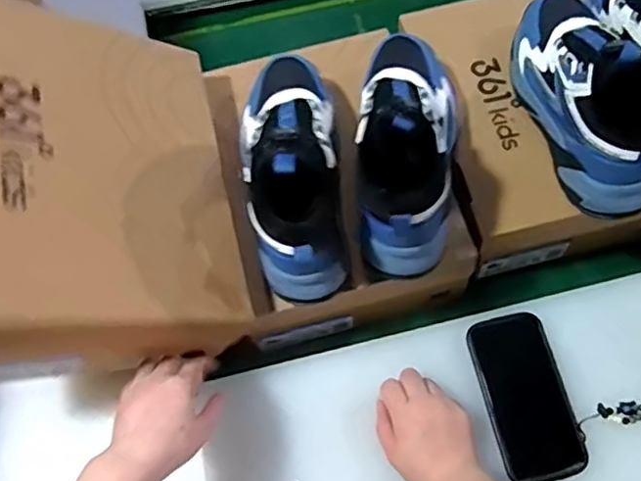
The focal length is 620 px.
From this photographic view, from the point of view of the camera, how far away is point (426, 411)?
1.883ft

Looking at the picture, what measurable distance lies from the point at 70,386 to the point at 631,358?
0.572m

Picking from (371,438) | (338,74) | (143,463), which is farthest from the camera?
(338,74)

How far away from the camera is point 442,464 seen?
0.544 meters

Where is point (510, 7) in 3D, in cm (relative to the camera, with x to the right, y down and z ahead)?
(22.6, -27.4, 73.7)

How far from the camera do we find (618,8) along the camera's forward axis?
2.064 feet

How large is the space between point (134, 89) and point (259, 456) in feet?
1.246

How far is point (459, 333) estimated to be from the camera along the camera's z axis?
25.13 inches

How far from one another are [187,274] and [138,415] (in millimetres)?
127

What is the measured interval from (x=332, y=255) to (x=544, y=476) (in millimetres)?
292

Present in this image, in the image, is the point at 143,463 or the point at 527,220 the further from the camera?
the point at 527,220

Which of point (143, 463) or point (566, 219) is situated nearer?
point (143, 463)

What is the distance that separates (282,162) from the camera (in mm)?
508

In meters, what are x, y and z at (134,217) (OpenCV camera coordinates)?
(-0.160, -0.018, 0.557)

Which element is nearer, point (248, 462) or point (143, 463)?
point (143, 463)

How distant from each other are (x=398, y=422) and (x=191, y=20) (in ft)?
2.113

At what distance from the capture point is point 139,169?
0.580m

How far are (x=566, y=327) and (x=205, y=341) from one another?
1.209 feet

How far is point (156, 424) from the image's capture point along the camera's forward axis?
1.636 feet

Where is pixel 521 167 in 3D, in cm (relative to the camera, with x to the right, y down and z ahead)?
(21.5, -7.7, 65.1)

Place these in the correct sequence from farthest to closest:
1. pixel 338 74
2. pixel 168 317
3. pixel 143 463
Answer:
pixel 338 74, pixel 168 317, pixel 143 463

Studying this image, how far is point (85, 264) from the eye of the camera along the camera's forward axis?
1.681ft

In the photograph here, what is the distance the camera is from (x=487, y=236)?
627mm
